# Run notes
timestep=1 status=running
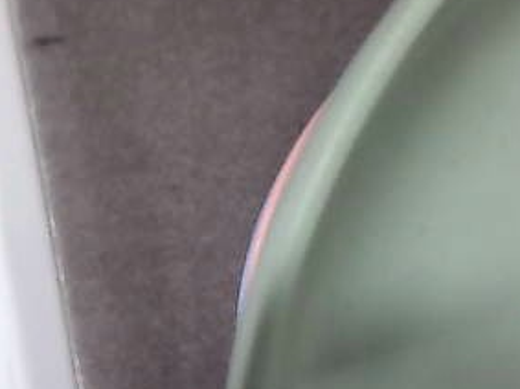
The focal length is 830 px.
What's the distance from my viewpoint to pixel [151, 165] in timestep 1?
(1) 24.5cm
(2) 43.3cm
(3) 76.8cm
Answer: 1
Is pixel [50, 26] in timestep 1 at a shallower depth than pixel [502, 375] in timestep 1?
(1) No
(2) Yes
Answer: 1
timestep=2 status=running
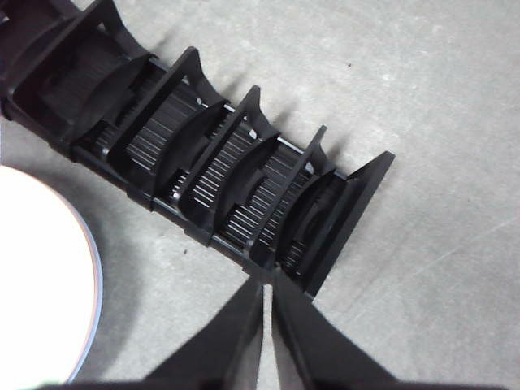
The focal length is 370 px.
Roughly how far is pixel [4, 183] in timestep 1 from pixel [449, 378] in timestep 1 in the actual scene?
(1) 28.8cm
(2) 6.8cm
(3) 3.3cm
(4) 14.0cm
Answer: 4
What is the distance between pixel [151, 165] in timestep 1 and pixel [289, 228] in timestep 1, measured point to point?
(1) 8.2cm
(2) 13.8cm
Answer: 2
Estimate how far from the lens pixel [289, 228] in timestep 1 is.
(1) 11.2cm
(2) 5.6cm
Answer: 1
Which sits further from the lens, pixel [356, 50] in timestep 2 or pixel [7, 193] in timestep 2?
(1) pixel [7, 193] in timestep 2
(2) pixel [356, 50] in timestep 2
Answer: 2
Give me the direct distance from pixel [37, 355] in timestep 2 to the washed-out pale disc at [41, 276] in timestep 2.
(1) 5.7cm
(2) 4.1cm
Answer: 1
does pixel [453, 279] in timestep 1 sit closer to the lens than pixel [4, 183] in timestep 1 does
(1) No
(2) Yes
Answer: 2
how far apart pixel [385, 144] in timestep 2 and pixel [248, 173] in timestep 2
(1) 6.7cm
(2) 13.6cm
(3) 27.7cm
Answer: 2
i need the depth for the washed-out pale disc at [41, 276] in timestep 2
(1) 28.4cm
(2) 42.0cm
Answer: 1
